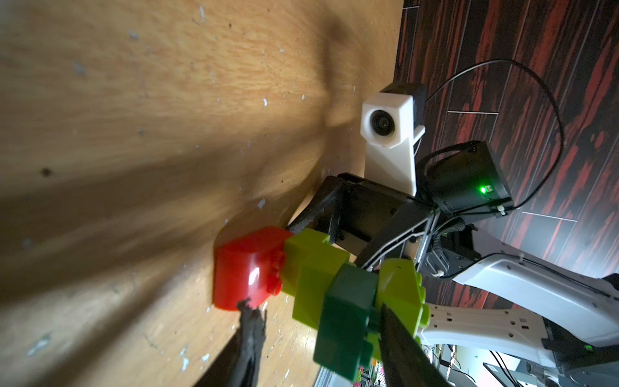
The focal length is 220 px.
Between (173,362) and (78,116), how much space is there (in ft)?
0.330

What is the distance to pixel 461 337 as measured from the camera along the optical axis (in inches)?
14.94

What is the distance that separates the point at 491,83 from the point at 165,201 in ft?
2.313

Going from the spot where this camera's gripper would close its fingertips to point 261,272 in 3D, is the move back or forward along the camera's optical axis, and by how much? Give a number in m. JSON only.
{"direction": "forward", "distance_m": 0.021}

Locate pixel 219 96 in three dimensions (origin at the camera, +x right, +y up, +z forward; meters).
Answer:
(-0.044, 0.042, 0.098)

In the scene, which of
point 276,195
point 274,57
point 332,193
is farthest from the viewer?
point 332,193

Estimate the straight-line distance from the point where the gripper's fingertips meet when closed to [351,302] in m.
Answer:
0.016

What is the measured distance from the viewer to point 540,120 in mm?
509

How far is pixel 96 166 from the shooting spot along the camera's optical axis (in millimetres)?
64

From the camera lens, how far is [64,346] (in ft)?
0.210

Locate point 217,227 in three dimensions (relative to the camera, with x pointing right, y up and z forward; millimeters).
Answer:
(-50, -15, 110)

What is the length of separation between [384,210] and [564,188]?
0.639 metres

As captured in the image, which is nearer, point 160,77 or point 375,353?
point 160,77

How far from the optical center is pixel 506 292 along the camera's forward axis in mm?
269

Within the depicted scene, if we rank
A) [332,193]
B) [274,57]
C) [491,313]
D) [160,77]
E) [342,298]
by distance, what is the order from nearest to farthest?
[160,77]
[342,298]
[274,57]
[332,193]
[491,313]

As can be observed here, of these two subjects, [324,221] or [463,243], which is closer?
[324,221]

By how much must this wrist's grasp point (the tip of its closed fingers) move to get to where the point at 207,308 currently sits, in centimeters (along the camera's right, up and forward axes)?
(-5.7, -0.5, 1.8)

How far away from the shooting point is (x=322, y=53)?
0.182 metres

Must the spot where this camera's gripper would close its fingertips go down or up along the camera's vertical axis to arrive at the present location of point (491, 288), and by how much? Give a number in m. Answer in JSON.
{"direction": "down", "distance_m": 0.057}

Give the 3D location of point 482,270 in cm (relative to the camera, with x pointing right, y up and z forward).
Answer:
(19.4, -8.1, 25.4)

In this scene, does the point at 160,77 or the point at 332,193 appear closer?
the point at 160,77

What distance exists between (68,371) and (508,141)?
0.756 m

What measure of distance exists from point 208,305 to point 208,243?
0.109ft

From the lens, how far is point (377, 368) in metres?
0.565

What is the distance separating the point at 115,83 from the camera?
6.4 centimetres

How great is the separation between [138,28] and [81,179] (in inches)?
1.81

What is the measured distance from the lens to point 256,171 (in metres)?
0.131
